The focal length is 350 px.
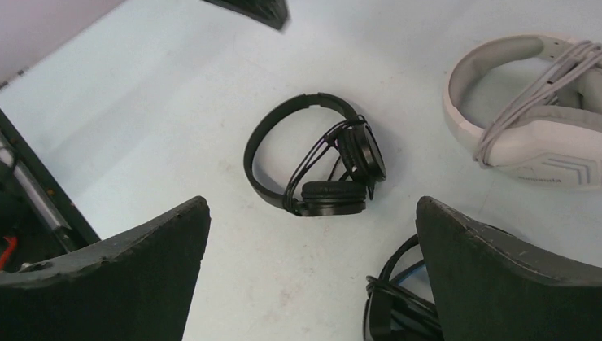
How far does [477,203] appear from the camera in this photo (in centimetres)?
38.2

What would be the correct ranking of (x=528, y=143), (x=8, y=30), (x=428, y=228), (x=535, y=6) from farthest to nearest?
1. (x=8, y=30)
2. (x=535, y=6)
3. (x=528, y=143)
4. (x=428, y=228)

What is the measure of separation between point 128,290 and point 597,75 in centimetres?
42.5

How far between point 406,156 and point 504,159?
10.8 cm

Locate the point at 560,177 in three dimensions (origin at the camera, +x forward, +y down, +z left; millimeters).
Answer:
(321, 6, -246)

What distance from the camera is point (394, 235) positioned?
381mm

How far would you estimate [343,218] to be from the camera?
0.398m

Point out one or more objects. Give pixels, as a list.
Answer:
- thin black cord [309, 165]

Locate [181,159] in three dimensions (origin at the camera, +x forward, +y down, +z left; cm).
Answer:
(46.2, -1.4, 15.6)

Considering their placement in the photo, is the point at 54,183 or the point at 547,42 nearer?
the point at 547,42

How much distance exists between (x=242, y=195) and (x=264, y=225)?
0.047m

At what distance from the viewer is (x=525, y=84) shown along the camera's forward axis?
435 millimetres

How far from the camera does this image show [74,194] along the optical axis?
1.518 feet

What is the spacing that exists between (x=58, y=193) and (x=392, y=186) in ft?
1.417

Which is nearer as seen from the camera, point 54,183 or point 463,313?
point 463,313

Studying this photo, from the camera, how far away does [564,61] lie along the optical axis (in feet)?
1.129

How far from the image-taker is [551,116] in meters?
0.311

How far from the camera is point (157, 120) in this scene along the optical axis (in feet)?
1.626
